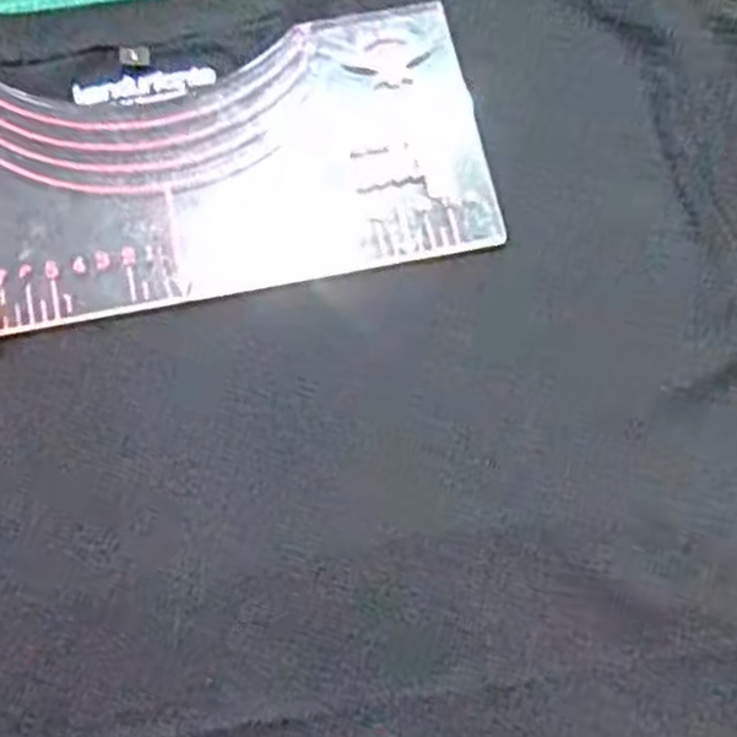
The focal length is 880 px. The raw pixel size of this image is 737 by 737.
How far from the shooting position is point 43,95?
37.3 cm

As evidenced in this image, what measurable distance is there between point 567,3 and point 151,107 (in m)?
0.183

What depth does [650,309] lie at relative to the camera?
1.157 ft

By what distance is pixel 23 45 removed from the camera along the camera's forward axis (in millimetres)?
382

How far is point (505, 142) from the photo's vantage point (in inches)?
14.69

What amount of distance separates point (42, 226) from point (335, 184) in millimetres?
119

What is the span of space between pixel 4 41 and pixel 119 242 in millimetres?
115

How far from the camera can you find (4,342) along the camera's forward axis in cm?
32.6

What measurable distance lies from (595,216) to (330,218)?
10.6cm

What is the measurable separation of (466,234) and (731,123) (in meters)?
0.125

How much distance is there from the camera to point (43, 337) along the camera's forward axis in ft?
1.084

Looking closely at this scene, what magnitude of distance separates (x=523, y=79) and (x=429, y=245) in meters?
0.085

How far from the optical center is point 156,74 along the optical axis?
383 mm

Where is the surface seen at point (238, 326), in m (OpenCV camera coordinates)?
(-0.051, -0.016, 0.344)

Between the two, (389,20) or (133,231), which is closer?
(133,231)

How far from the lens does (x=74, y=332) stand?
335mm

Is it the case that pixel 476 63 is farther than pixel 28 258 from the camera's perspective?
Yes

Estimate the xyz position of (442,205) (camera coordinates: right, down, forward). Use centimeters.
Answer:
(2.9, -6.5, 36.4)

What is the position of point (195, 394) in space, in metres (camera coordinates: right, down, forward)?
(-0.068, 0.010, 0.339)

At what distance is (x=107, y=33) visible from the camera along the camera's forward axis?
39.1 cm
